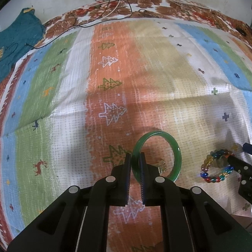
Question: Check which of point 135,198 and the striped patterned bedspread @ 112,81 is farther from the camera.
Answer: The striped patterned bedspread @ 112,81.

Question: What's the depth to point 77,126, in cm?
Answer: 17.0 centimetres.

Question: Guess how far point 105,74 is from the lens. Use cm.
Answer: 21.1 centimetres.

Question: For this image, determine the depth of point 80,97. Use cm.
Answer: 19.2 centimetres.

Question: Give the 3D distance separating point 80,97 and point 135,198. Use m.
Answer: 0.176 metres.

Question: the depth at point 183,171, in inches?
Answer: 5.4 inches.

